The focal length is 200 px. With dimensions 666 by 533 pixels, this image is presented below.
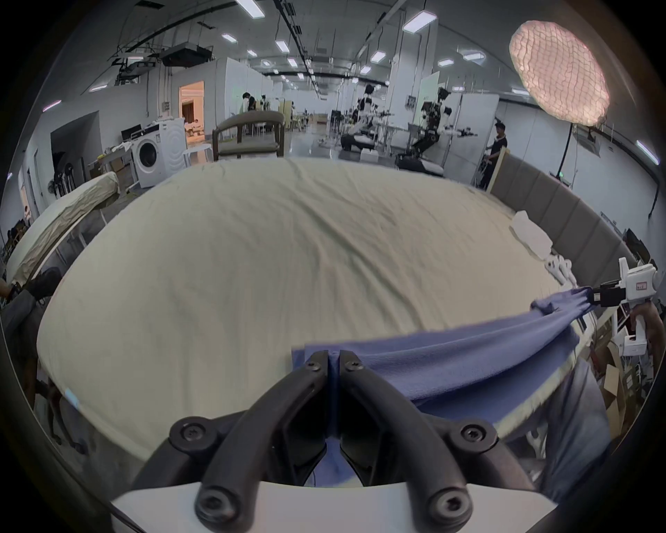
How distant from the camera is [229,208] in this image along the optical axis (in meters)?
0.443

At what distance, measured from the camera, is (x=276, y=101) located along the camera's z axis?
16.947ft

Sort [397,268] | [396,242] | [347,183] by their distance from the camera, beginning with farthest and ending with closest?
[347,183] > [396,242] > [397,268]

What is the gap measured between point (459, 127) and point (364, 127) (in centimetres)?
194.2

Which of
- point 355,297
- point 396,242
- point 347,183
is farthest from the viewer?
point 347,183

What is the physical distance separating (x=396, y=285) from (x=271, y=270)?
0.204m

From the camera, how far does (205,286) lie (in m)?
0.263

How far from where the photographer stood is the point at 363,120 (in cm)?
323.0

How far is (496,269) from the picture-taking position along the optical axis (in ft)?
1.278

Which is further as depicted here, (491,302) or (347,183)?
(347,183)

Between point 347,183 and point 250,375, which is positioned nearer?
point 250,375

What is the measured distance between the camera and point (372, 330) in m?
0.245

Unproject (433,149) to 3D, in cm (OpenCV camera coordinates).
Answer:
(206.6, -242.4, 323.6)

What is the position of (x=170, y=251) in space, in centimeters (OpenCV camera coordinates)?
(-32.8, -3.1, 30.8)

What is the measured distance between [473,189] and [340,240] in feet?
3.863

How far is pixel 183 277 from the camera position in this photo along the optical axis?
0.881ft

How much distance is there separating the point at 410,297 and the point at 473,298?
14.2 cm

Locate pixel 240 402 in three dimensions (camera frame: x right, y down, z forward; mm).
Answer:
(-98, 143, 161)

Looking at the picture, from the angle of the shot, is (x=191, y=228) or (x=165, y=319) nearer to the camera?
(x=165, y=319)

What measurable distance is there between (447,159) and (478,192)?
105.68 inches

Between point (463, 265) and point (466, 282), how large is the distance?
5.7cm

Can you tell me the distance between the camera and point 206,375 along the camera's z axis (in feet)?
0.568

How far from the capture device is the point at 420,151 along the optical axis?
2.333 metres
